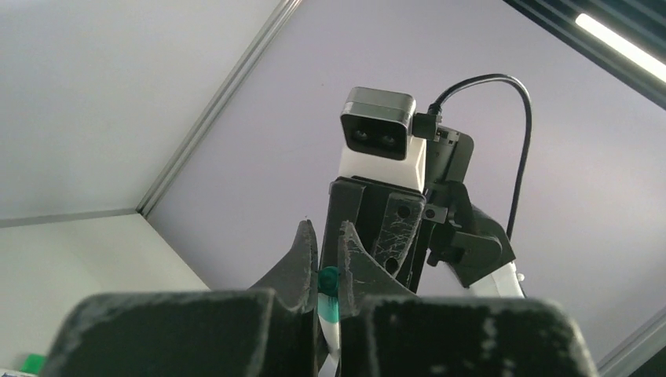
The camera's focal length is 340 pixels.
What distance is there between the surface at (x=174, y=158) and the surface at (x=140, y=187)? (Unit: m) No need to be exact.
0.11

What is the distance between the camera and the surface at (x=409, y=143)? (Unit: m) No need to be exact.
0.21

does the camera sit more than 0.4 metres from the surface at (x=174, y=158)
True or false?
true

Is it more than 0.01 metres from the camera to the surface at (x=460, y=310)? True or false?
true

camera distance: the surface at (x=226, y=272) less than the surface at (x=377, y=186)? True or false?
false

